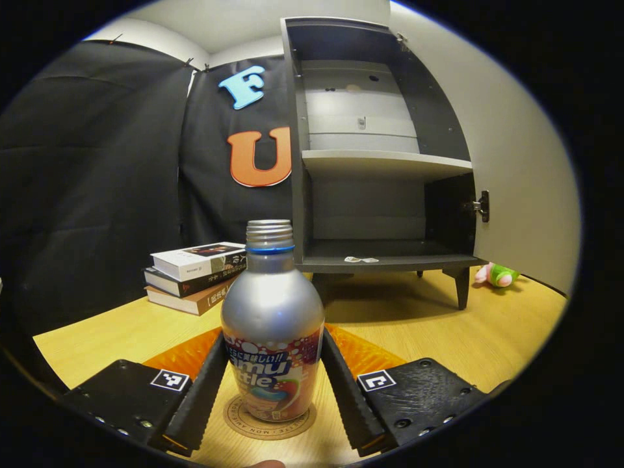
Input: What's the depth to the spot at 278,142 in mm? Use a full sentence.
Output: Judging by eye, the spot at 278,142 is 757 mm from the camera.
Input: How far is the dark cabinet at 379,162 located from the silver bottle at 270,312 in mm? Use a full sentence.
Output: A string stretched from the dark cabinet at 379,162 to the silver bottle at 270,312 would measure 328 mm.
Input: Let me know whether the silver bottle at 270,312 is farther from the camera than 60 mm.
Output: yes
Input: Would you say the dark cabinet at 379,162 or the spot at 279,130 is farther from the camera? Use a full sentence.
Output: Of the dark cabinet at 379,162 and the spot at 279,130, the one with the larger depth is the spot at 279,130.
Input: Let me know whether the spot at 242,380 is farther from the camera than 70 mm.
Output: yes
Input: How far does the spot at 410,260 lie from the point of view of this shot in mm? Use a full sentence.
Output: Seen from the camera, the spot at 410,260 lies at a depth of 327 mm.
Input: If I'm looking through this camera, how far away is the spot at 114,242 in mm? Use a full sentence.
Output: The camera sees the spot at 114,242 at a depth of 510 mm.
